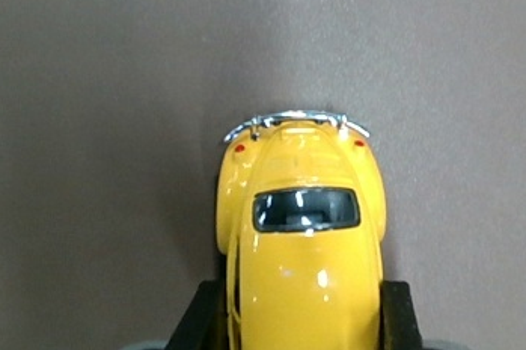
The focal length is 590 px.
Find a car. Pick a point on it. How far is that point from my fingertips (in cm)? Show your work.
Where the fingertips would meet: pixel (302, 313), depth ≈ 16.4 cm
Car: pixel (299, 183), depth ≈ 13.7 cm
Ahead = object depth − fingertip depth = 13.7 − 16.4 = -2.7 cm
Right of the fingertips ≈ 0.1 cm
Down from the fingertips ≈ -4.1 cm
Straight-line distance = √(ahead² + right² + down²) = √((-2.7)² + 0.1² + (-4.1)²) = 4.9 cm
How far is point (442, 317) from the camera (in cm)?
16.7
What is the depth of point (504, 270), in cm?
17.0
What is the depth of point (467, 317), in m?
0.168
